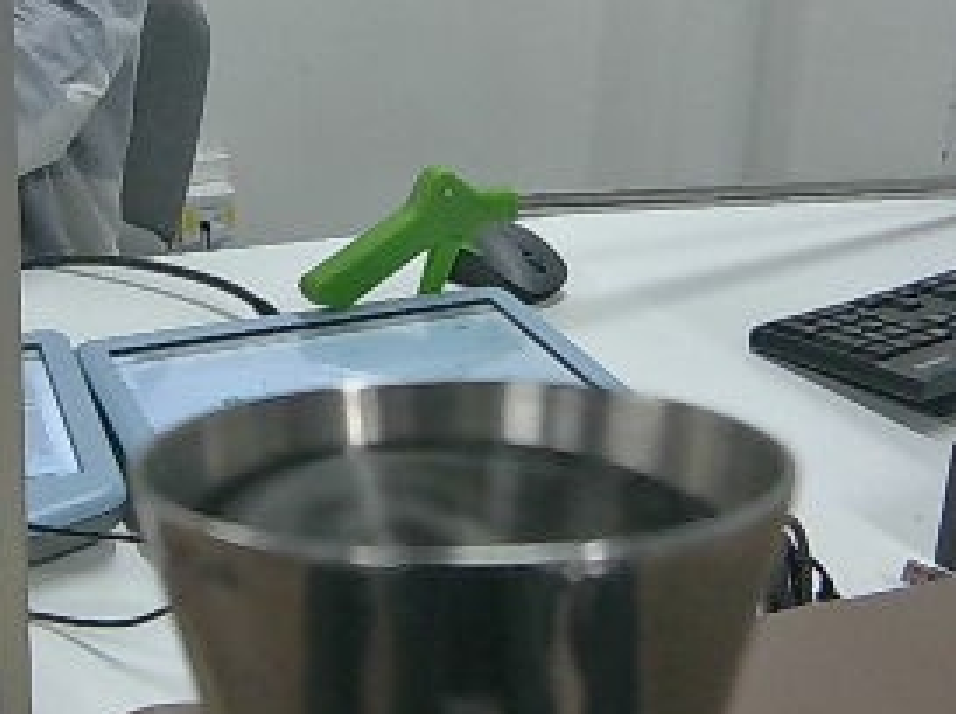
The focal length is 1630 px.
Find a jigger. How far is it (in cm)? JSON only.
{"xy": [467, 603], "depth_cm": 9.6}
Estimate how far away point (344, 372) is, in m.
0.98
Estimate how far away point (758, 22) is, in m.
2.49
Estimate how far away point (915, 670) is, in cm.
57.6
